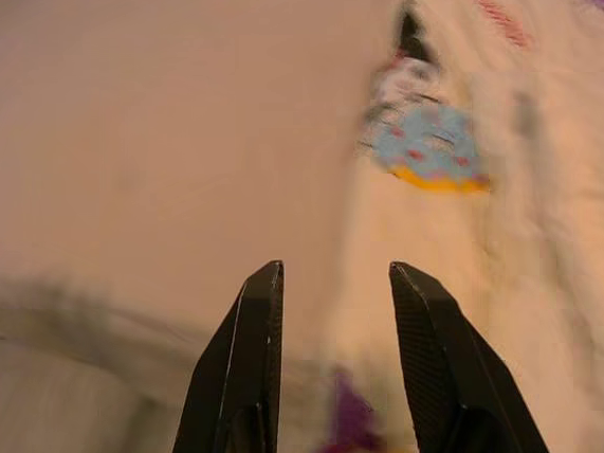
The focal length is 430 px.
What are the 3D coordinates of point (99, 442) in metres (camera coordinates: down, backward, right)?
(0.350, -0.705, -0.327)

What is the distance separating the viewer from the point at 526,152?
15.63 inches

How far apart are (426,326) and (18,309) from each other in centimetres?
56.8

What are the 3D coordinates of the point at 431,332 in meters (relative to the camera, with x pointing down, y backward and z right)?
(0.020, -0.082, 0.024)

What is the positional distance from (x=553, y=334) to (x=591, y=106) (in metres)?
0.207

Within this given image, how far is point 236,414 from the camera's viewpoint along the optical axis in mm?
67

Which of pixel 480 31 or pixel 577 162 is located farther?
pixel 480 31

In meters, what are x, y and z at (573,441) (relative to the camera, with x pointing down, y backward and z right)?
(0.137, -0.276, 0.173)

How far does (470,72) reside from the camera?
499 mm

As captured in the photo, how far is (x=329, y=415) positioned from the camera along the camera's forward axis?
1.080 ft

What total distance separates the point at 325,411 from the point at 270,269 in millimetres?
260

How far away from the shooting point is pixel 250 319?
8.3 centimetres

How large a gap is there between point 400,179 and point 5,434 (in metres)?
0.814

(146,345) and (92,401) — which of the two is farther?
(92,401)

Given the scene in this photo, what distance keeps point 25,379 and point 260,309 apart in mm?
885

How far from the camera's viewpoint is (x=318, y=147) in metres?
0.497

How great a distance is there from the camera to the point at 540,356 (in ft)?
1.002

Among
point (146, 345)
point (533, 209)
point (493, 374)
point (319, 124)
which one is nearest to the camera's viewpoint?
point (493, 374)

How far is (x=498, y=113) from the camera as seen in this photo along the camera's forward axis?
43.9cm

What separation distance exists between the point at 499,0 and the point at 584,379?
0.520 meters

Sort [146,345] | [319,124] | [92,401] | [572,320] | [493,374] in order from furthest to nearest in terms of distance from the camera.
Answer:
[92,401] → [319,124] → [146,345] → [572,320] → [493,374]

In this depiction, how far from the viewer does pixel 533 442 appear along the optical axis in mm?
64
